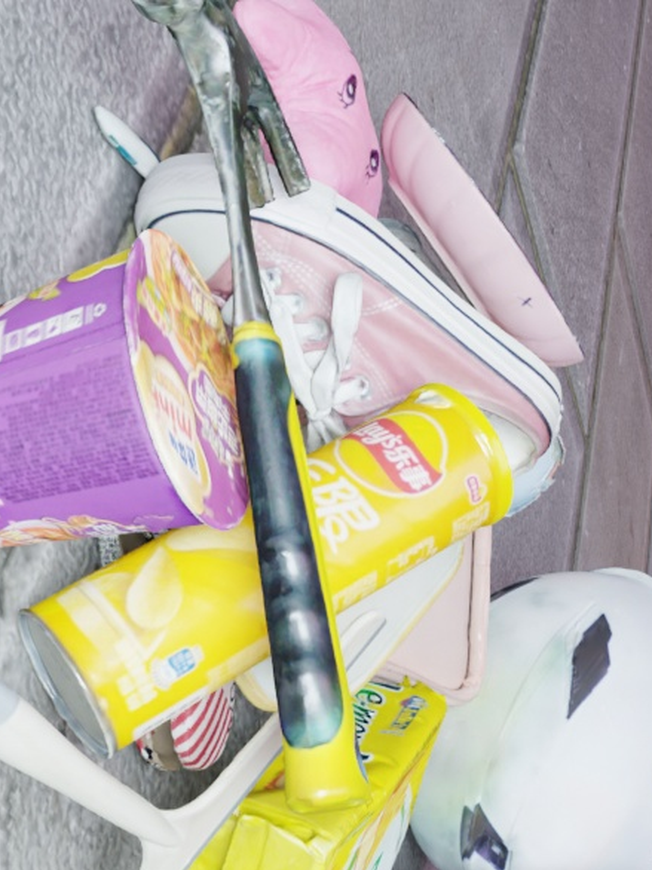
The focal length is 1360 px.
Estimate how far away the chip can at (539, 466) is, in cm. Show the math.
Opposite edges: (389, 216), (517, 514)
Physical size parallel to the image plane ≈ 19.6 cm
Size in the image = sqrt((517 - 389)^2 + (514 - 216)^2) = 324 px
Depth = focal length * physical size / size in the image = 1360 * 19.6 / 324 = 82.3 cm
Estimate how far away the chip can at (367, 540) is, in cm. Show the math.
Opposite edges: (46, 693), (508, 434)
Physical size parallel to the image plane ≈ 22.6 cm
Size in the image = sqrt((508 - 46)^2 + (693 - 434)^2) = 530 px
Depth = focal length * physical size / size in the image = 1360 * 22.6 / 530 = 58.0 cm
